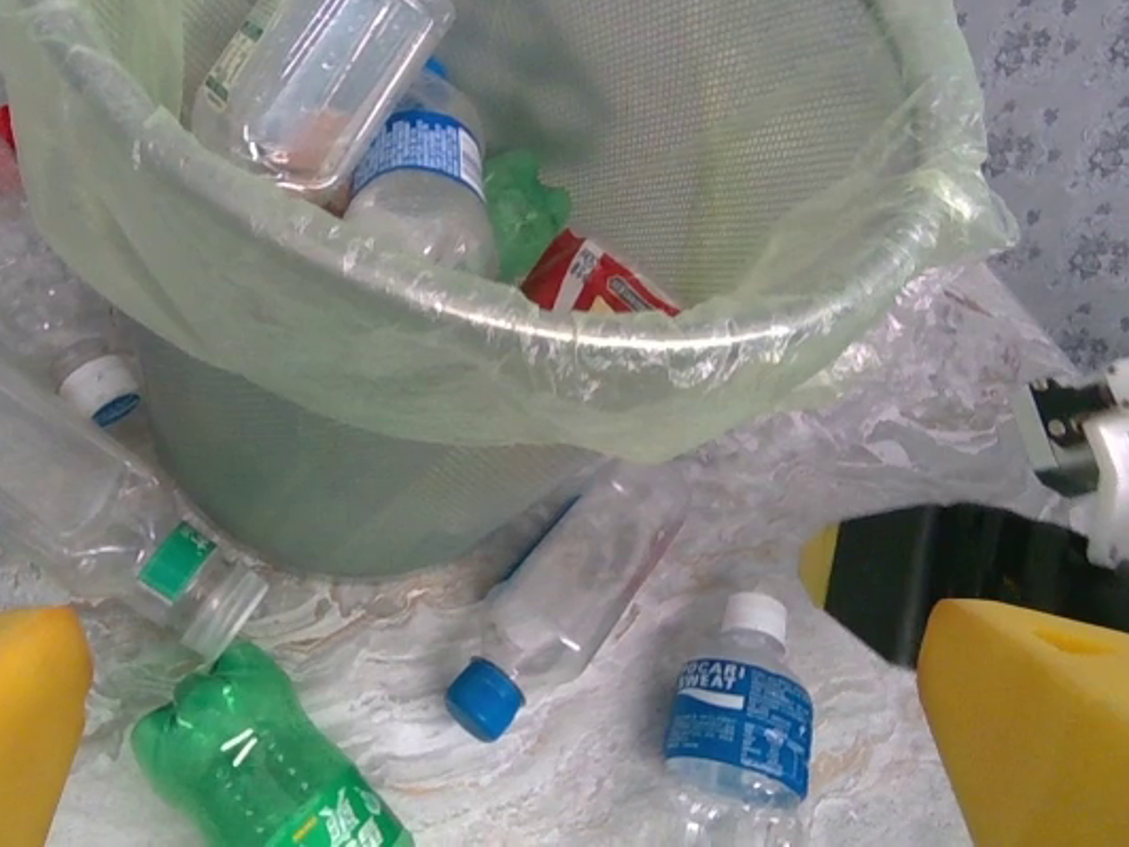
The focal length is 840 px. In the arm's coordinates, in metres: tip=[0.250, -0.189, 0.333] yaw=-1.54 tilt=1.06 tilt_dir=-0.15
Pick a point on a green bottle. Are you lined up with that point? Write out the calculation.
Green bottle: at (255, 771)
Spot straight below the gripper: (280, 814)
Offset right in the image ≈ -0.011 m
Offset up in the image ≈ 0.014 m
Image right, in the arm's axes = (cos(yaw), sin(yaw)) = (cos(-1.54), sin(-1.54)) = (0.031, -1.000)
Image up, in the arm's axes = (-sin(yaw), cos(yaw)) = (1.000, 0.031)
Move = offset right × image right + offset up × image up = -0.011 × (0.031, -1.000) + 0.014 × (1.000, 0.031) = (0.014, 0.011) m
Target = tip + move = (0.250, -0.189) + (0.014, 0.011) = (0.264, -0.178) m
Length of the move = √(0.014² + 0.011²) = 0.018 m
Lined up (within 0.02 m)? 0.018 < 0.02, so yes
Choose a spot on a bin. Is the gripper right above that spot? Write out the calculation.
Bin: at (860, 20)
Spot straight below the gripper: (280, 814)
Offset right in the image ≈ 0.139 m
Offset up in the image ≈ 0.220 m
Image right, in the arm's axes = (cos(yaw), sin(yaw)) = (cos(-1.54), sin(-1.54)) = (0.031, -1.000)
Image up, in the arm's axes = (-sin(yaw), cos(yaw)) = (1.000, 0.031)
Move = offset right × image right + offset up × image up = 0.139 × (0.031, -1.000) + 0.220 × (1.000, 0.031) = (0.224, -0.132) m
Target = tip + move = (0.250, -0.189) + (0.224, -0.132) = (0.474, -0.321) m
Length of the move = √(0.224² + (-0.132)²) = 0.260 m
Lined up (within 0.02 m)? 0.260 ≥ 0.02, so no
